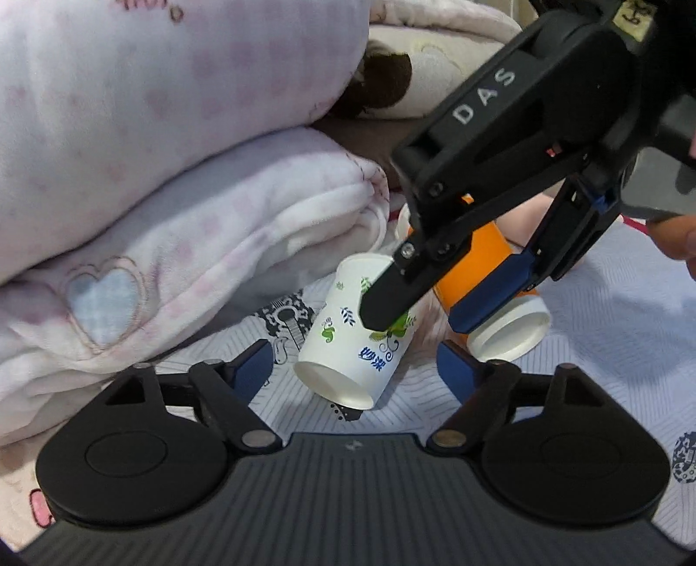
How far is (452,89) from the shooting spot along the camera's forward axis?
417 mm

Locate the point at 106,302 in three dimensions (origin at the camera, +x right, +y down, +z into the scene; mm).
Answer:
(-163, 20, 171)

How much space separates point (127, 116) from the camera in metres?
0.131

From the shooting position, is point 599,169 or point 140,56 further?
point 140,56

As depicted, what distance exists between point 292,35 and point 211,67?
0.204 feet

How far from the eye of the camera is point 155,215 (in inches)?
7.56

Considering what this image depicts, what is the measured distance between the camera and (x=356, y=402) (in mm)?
174

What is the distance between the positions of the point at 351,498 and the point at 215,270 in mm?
187

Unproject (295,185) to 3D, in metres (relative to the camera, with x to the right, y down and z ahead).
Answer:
(-0.041, -0.064, 0.231)

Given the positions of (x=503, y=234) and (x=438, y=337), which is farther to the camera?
(x=503, y=234)

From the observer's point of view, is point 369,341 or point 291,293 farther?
point 291,293

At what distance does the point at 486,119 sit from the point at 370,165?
227 mm

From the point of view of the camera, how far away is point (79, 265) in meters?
0.170

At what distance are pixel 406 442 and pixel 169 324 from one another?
193 mm

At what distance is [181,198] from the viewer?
0.656 feet

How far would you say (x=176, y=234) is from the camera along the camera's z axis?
194 millimetres

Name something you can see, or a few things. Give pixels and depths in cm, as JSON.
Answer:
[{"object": "small white paper cup", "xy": [353, 344], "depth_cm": 16.5}]

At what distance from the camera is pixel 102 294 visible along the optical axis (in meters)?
0.171
